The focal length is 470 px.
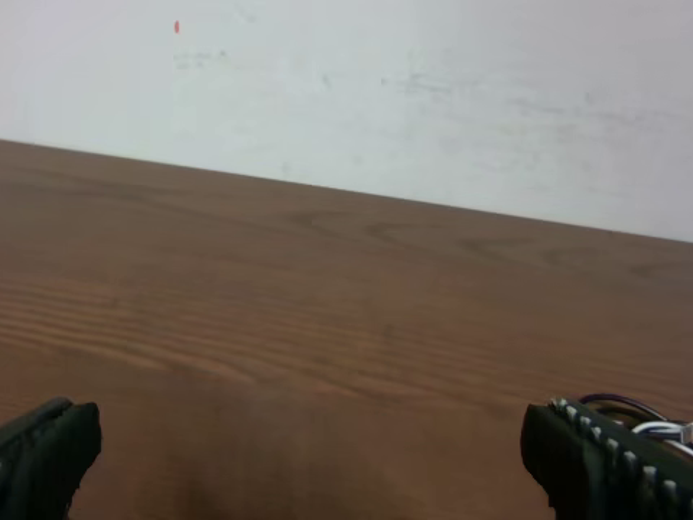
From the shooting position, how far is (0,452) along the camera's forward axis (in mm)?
68

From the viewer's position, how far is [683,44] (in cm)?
53.8

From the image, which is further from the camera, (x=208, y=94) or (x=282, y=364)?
(x=208, y=94)

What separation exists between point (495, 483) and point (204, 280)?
0.267 m

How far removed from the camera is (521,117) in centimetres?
57.8

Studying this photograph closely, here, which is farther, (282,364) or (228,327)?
(228,327)

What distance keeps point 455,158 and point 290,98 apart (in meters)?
0.218

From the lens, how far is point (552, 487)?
9.7 centimetres

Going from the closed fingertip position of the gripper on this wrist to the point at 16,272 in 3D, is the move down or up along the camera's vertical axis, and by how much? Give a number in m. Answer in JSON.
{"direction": "up", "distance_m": 0.024}

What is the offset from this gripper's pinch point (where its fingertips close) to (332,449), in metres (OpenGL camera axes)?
(-0.001, -0.080, -0.187)

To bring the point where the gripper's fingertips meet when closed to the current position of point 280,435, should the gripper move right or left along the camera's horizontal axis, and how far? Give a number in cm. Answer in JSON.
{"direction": "left", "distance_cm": 3.3}

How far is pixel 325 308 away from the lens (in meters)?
0.397

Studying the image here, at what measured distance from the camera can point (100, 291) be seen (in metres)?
0.365

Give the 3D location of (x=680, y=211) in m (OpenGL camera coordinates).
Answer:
(0.439, 0.064, -0.643)

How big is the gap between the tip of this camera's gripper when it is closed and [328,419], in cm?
21.7

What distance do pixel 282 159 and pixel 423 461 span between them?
16.62 inches

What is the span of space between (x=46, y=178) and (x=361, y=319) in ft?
1.313

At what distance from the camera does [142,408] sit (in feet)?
0.922

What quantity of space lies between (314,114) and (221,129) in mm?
118

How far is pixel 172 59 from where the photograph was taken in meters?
0.537

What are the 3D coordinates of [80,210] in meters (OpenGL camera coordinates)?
(-0.275, 0.052, -0.465)

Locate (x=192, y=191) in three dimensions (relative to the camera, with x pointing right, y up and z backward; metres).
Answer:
(-0.182, 0.081, -0.542)

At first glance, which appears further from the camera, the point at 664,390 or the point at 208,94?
the point at 208,94

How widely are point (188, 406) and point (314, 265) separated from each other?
19.7 cm

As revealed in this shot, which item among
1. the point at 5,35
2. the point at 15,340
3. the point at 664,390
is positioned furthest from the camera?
the point at 5,35

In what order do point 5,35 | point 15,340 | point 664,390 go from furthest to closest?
1. point 5,35
2. point 664,390
3. point 15,340

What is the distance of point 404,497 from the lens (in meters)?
0.264
